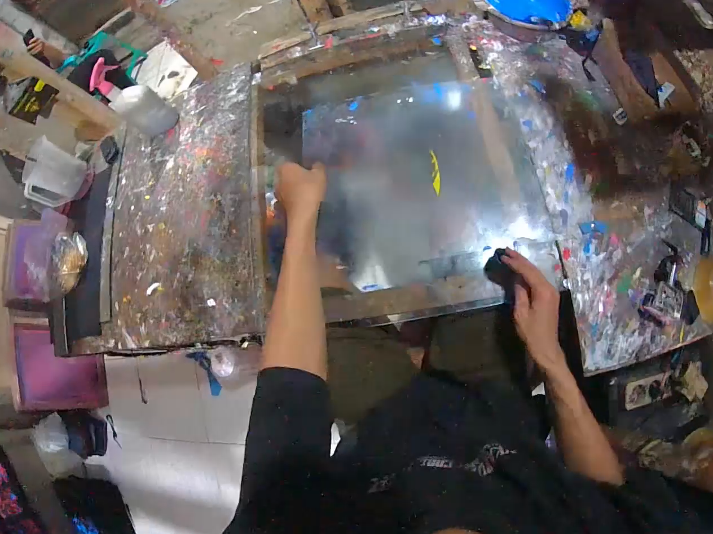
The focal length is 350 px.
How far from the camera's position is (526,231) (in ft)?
1.58

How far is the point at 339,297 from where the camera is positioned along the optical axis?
55.3 cm

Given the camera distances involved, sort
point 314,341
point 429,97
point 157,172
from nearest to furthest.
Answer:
1. point 314,341
2. point 429,97
3. point 157,172

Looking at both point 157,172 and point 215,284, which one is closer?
point 215,284

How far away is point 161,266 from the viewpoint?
62.8 centimetres

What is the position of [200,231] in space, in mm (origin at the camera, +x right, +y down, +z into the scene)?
(-297, -70, 613)

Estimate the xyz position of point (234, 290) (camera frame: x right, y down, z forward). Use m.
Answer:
(-0.210, 0.039, 0.573)

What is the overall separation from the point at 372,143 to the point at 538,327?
0.40m

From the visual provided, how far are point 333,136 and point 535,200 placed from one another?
1.189ft

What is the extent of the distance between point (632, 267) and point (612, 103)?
31.8cm

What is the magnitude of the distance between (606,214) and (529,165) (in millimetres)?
153

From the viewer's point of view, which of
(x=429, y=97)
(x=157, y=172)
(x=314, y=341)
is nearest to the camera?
(x=314, y=341)

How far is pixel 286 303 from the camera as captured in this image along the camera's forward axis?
0.40 metres

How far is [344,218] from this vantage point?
1.862 feet

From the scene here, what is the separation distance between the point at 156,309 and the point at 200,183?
10.69 inches

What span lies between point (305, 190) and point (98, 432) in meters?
1.65

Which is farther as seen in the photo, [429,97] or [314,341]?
[429,97]

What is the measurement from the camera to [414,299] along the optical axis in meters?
0.52

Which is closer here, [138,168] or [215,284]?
[215,284]

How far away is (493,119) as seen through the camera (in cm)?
52.3

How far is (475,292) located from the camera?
49.2 centimetres

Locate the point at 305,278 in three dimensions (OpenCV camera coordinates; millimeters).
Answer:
(-63, 14, 424)

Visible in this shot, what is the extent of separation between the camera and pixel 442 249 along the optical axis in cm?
51.1
